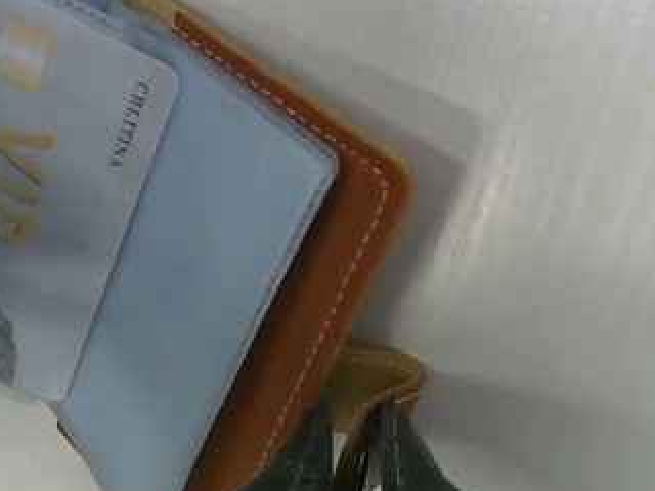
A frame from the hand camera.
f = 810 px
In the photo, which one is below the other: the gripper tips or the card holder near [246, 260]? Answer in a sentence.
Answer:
In the photo, the gripper tips are below the card holder near [246, 260].
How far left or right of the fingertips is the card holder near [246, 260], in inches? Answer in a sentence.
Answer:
Lining my fingers up with the card holder near [246, 260] takes a sideways move of 0.8 in to the left.
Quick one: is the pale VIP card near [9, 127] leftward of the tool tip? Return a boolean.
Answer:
True
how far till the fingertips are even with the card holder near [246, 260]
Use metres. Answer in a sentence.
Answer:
Measured along the approach axis, the fingertips are short of the card holder near [246, 260] by 0.020 m.
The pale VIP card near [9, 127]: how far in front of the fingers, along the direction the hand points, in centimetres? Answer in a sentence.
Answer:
The approach depth from the fingertips to the pale VIP card near [9, 127] is about 4.2 cm.
